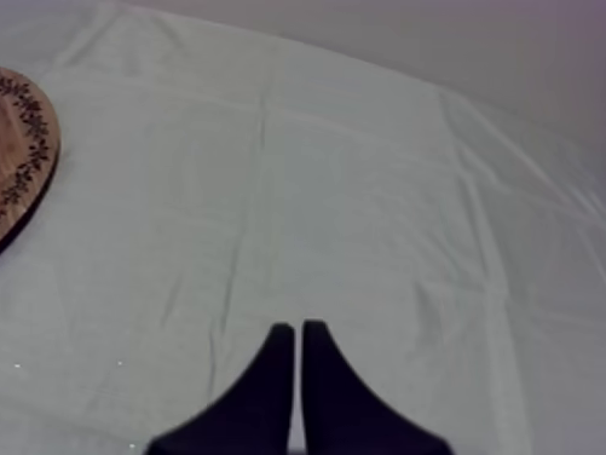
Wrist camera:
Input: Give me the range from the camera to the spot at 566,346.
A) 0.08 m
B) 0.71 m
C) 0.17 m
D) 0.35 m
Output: D) 0.35 m
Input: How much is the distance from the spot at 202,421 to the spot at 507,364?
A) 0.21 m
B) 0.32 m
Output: B) 0.32 m
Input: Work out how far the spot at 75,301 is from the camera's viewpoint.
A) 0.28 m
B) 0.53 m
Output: A) 0.28 m
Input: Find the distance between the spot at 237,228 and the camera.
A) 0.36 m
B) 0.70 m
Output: A) 0.36 m
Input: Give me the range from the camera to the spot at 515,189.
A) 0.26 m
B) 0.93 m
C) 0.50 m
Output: C) 0.50 m
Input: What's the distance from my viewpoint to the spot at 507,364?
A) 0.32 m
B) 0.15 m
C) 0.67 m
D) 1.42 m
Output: A) 0.32 m
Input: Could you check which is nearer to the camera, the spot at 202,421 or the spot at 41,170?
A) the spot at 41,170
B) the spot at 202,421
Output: B) the spot at 202,421
